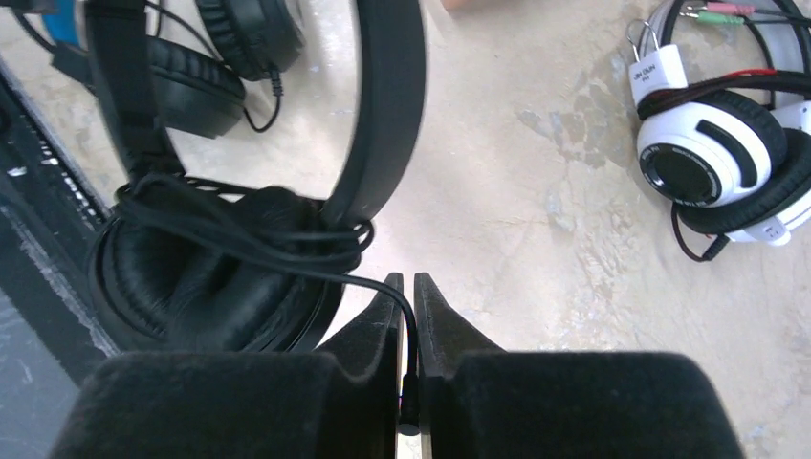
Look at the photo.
Question: Would the slim all-black headset located at (252, 26) be on the left or right hand side of a person facing the camera head-on?
Answer: right

Question: Of the two sideways gaps around the white-and-black headset located at (722, 145), is the gap to the left border the larger one?
Answer: yes

Question: Turn this picture through a full turn: is the white-and-black headset located at (722, 145) then on the left or right of it?
Answer: right

Question: As seen from the camera, a string stretched from the gripper to the slim all-black headset located at (252, 26) would run in which direction, left or right?
Answer: left

